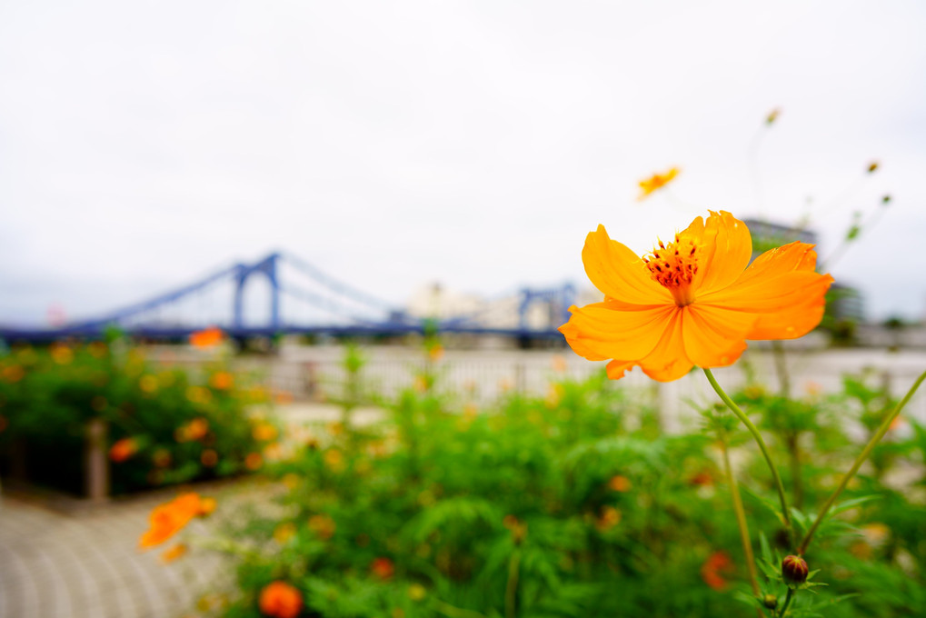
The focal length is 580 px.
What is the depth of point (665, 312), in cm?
13.3
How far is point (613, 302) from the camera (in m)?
0.129
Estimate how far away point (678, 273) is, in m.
0.131
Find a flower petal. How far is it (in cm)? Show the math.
Position in the image: (777, 303)
Edges: (699, 304), (825, 301)
Span in pixels = √((825 − 699)² + (304 − 301)²) = 126 px
Physical span ≈ 2.4 cm
Distance = focal length × physical span ÷ span in pixels = 580 × 2.4 ÷ 126 = 11.0 cm
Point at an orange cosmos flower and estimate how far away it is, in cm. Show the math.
Position in the image: (692, 299)
Edges: (559, 327), (831, 277)
Span in pixels = √((831 − 559)² + (327 − 277)²) = 277 px
Physical span ≈ 6.0 cm
Distance = focal length × physical span ÷ span in pixels = 580 × 6.0 ÷ 277 = 12.6 cm
